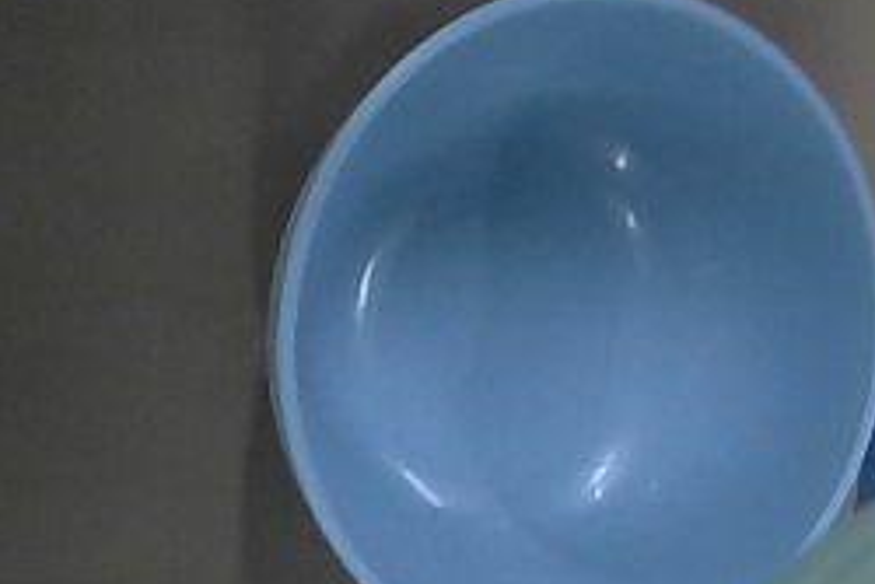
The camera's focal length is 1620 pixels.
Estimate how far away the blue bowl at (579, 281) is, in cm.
33.1
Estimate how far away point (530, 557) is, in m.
0.355
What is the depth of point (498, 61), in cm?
31.6
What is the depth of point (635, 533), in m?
0.360
